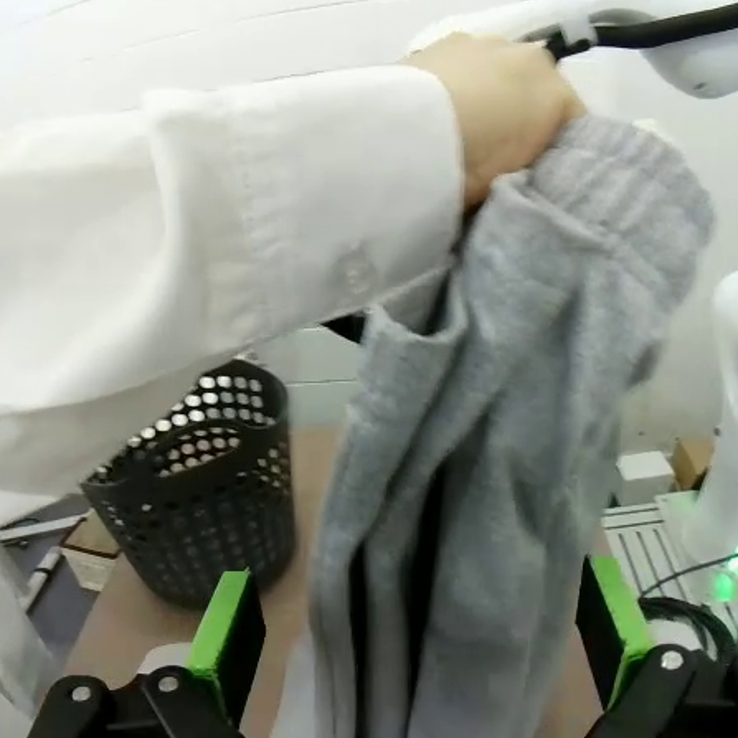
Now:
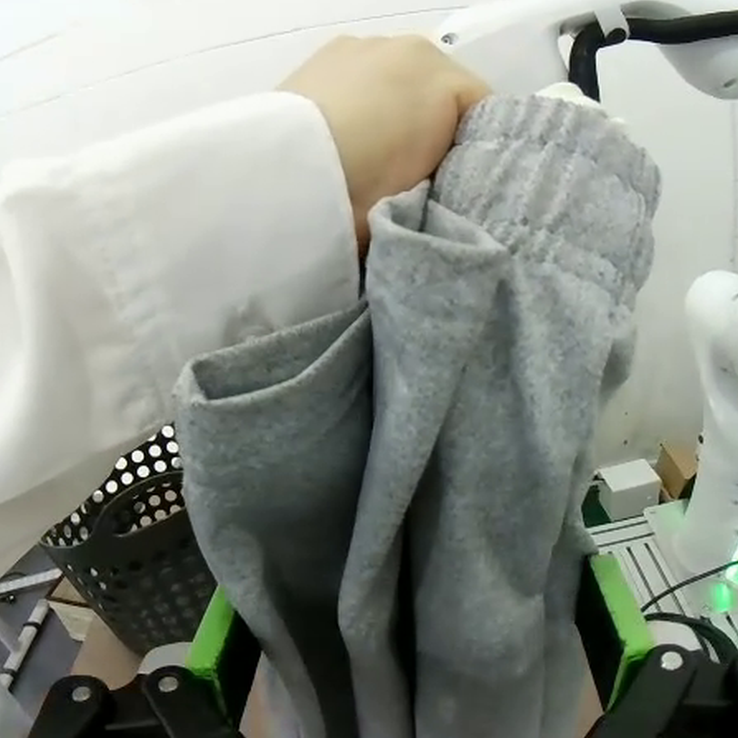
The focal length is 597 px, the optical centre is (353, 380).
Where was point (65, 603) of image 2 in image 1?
[78, 550]
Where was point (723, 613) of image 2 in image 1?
[724, 603]
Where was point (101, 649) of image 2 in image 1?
[118, 594]
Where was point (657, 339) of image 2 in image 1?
[682, 334]
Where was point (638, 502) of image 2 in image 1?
[649, 492]
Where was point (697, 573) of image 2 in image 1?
[702, 562]
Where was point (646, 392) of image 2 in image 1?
[666, 385]
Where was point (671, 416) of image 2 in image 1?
[688, 412]
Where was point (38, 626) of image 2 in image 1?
[49, 572]
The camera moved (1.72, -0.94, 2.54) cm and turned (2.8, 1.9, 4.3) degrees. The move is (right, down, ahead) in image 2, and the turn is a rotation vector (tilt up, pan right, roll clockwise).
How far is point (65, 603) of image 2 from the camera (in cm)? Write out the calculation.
Same point in image 1: (78, 550)
Lens distortion: too large to triangulate
Depth ≈ 158.0 cm
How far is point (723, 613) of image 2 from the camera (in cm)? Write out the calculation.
Same point in image 1: (724, 603)
Lens distortion: too large to triangulate
Depth ≈ 63.4 cm
